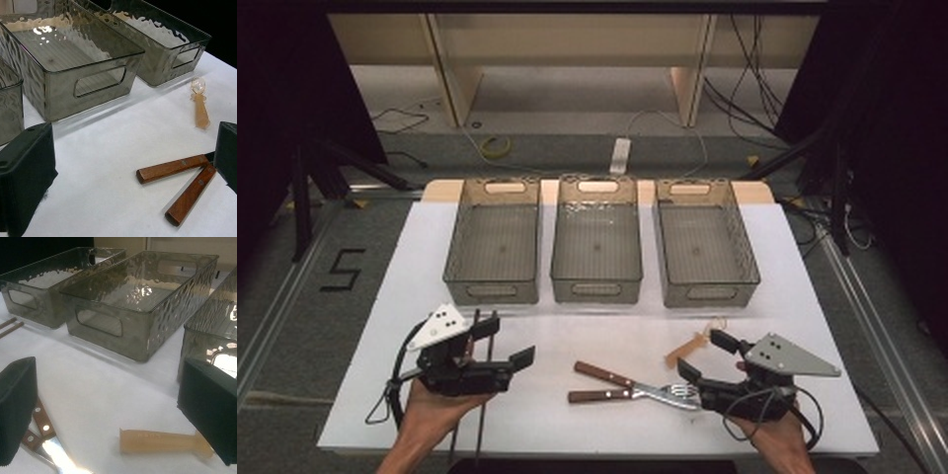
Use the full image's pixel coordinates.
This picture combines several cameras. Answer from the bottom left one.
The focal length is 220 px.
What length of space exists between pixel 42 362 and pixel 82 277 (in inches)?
7.15

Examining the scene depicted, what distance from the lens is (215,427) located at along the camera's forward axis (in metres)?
0.077

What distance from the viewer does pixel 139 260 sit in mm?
479

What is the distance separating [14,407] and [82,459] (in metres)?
0.146

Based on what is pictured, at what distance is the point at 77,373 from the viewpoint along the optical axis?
11.26 inches

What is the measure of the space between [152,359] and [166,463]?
14.5cm

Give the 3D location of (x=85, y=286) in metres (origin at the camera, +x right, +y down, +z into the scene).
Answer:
(-0.057, -0.118, 0.363)

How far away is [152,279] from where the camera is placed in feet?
1.655

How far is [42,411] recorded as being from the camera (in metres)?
0.226

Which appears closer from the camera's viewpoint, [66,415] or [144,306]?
[66,415]

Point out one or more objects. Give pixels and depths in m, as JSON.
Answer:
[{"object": "amber plastic spoon", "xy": [156, 440], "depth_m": 0.200}, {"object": "riveted handles", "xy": [40, 427], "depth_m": 0.210}]

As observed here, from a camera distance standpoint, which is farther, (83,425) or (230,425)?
(83,425)

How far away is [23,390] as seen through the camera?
7.9 cm

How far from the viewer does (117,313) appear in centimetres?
27.2

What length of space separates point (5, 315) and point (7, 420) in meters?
0.434

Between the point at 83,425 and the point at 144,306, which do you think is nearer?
the point at 83,425

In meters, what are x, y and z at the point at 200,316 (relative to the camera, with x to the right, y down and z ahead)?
(0.095, -0.046, 0.266)

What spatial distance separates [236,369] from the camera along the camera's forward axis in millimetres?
273
